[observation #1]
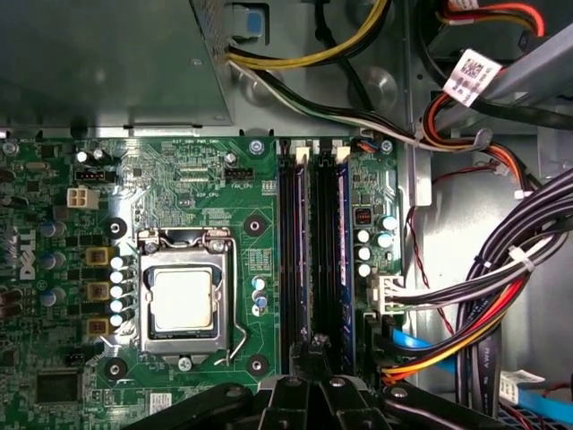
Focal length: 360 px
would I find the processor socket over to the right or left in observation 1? Left.
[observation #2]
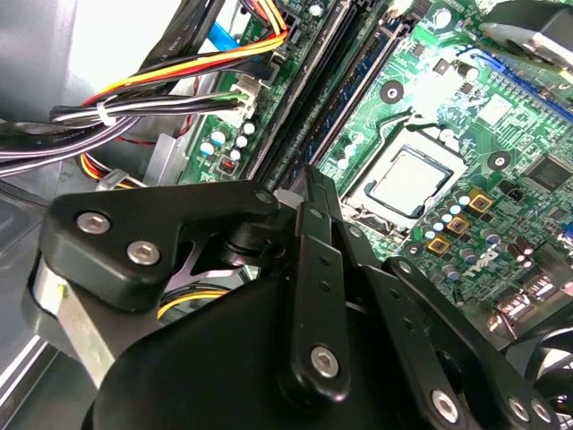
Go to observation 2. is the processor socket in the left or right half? Right.
